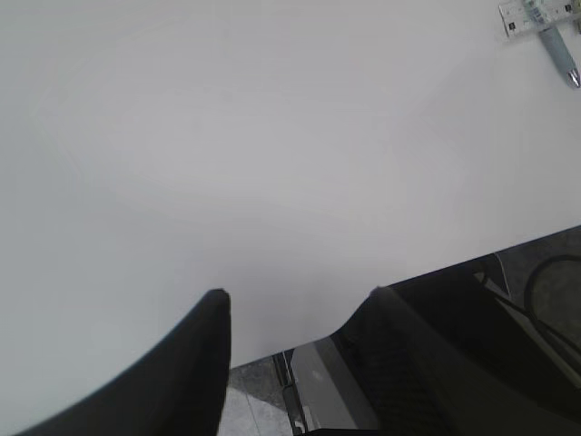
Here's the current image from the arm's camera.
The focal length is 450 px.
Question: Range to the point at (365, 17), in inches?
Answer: About 14.2in

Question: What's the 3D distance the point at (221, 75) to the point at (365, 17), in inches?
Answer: About 4.9in

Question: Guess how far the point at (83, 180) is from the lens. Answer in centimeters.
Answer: About 34.3cm

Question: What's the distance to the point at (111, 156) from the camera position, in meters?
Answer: About 0.344m

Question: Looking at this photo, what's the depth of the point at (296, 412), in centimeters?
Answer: About 107.1cm

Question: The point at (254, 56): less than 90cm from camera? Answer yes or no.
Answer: Yes

